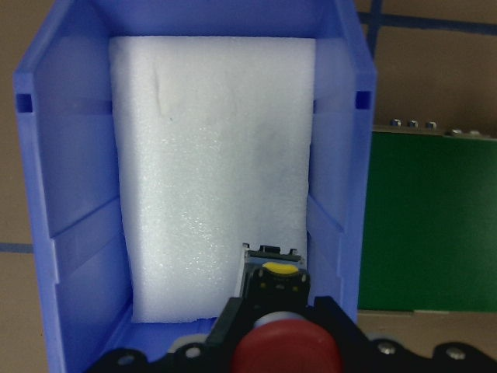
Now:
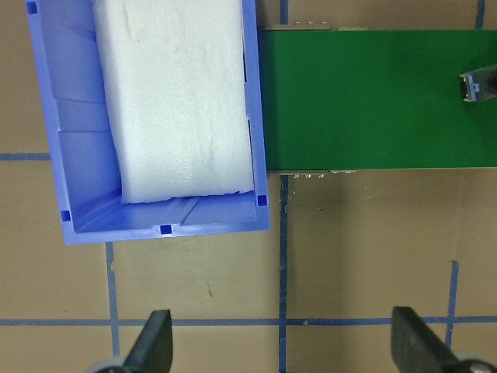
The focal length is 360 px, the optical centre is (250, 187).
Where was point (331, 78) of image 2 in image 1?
[433, 199]
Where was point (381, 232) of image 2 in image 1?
hidden
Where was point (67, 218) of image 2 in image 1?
out of view
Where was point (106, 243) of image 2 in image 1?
hidden
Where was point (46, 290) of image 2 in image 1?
out of view
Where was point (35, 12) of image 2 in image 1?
[29, 109]
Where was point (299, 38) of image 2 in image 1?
[398, 145]
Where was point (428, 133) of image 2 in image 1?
out of view
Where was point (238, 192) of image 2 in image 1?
hidden
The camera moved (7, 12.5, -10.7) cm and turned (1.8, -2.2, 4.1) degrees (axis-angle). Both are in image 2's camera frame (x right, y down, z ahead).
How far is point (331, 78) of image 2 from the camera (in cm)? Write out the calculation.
Same point in image 1: (433, 199)
Lens distortion: small
Corrected for the turn = (433, 199) rotated by (-1.8, 2.2, -4.1) degrees = (452, 197)
Disparity in x = 452 - 331 = 121 px
Pixels from centre = 452 - 250 = 202 px
Depth = (focal length * move right - pixels from centre * move ahead) / disparity = (360 * 7 - 202 * (-10.7)) / 121 = (2520 - (-2161.4)) / 121 = 4681.4 / 121 = 38.7 cm
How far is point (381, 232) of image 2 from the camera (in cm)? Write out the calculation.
Same point in image 1: hidden, so can't triangulate
Depth by eye: about 48.9 cm
